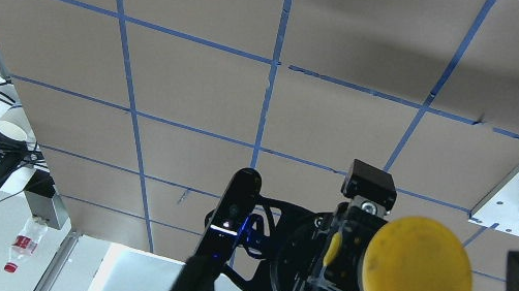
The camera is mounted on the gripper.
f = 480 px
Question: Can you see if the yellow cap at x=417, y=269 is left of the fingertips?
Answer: No

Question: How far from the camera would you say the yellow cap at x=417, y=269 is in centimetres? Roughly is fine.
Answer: About 16 centimetres

